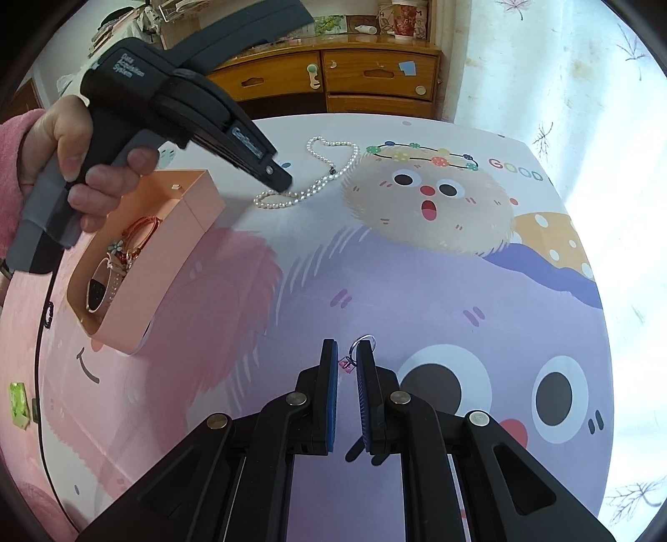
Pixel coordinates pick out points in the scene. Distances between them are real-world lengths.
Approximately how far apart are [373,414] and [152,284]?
0.20 metres

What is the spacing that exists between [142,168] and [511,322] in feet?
0.84

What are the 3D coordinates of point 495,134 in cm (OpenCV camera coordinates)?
(23.3, -23.8, 29.5)

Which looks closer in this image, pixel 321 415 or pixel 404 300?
pixel 321 415

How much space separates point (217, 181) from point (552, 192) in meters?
0.41

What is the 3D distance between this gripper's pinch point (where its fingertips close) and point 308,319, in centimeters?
5.1

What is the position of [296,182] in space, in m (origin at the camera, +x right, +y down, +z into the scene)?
(-0.049, -0.105, 0.240)

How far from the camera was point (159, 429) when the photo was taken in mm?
132

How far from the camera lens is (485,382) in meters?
0.14

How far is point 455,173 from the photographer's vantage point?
0.783ft

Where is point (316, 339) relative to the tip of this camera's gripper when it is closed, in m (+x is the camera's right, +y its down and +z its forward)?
(-0.020, -0.003, 0.034)

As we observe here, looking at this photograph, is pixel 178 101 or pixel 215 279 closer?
pixel 178 101

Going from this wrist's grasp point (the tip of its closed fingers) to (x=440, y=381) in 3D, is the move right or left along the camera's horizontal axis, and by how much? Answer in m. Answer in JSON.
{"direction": "right", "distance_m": 0.058}

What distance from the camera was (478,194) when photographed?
0.727 ft

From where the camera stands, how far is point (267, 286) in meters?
0.18

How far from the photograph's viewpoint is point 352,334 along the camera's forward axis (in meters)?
0.16

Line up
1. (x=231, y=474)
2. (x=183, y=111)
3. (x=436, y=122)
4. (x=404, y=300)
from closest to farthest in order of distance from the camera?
(x=231, y=474) < (x=183, y=111) < (x=404, y=300) < (x=436, y=122)

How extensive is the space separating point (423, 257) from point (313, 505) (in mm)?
189

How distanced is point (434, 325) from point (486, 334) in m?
0.04

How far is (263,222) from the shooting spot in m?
0.22

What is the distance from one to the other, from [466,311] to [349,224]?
115mm

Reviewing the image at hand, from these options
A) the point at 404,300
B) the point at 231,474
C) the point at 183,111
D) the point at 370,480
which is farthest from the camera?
the point at 404,300

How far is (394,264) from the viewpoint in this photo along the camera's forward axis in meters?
0.19

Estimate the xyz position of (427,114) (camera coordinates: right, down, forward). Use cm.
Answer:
(25.8, -54.4, 64.4)

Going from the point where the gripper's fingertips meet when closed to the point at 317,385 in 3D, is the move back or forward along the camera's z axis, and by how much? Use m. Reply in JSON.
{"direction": "back", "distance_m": 0.049}

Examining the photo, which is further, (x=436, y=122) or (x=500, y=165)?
(x=436, y=122)

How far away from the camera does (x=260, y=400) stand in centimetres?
14.5
